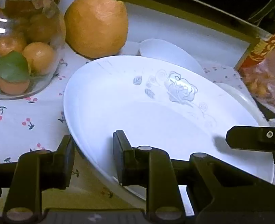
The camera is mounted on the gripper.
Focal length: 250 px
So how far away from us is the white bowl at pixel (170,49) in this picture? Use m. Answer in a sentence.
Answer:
Along the camera's viewing axis, the white bowl at pixel (170,49) is 0.392 metres out.
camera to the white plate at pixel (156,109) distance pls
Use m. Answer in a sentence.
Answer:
Looking through the camera, the white plate at pixel (156,109) is about 0.227 metres away.
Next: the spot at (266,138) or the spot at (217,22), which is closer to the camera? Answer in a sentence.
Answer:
Between the spot at (217,22) and the spot at (266,138), the nearer to the camera turns out to be the spot at (266,138).
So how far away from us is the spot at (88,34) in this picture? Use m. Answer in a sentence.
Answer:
The camera is separated from the spot at (88,34) by 0.320 metres.
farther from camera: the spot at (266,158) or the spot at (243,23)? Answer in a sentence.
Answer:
Of the spot at (266,158) and the spot at (243,23), the more distant from the viewpoint is the spot at (243,23).
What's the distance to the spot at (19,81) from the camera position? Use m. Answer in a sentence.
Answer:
The camera is separated from the spot at (19,81) by 0.230 metres.
